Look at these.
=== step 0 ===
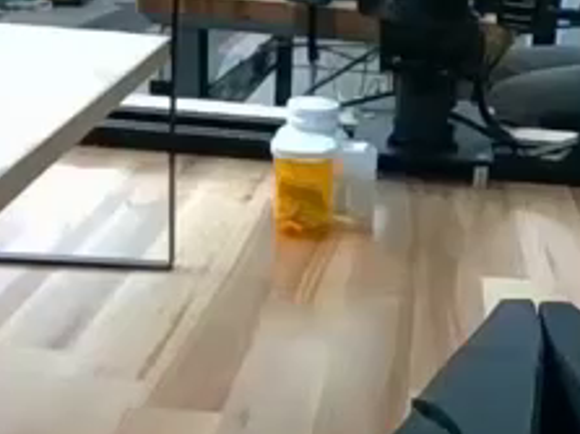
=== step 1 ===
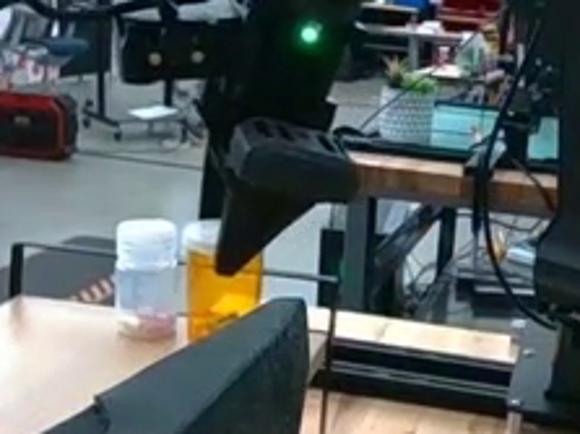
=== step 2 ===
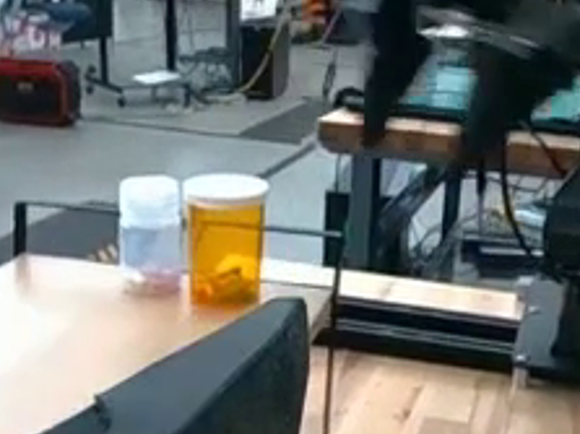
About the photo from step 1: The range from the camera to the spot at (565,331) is 70.8 cm.
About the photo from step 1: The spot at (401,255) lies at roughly 236.4 cm from the camera.
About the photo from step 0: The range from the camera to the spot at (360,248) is 63.7 cm.
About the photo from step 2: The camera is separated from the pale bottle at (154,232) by 51.5 cm.
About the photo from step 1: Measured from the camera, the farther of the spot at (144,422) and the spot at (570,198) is the spot at (570,198).
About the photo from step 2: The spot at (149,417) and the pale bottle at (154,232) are 44.3 cm apart.
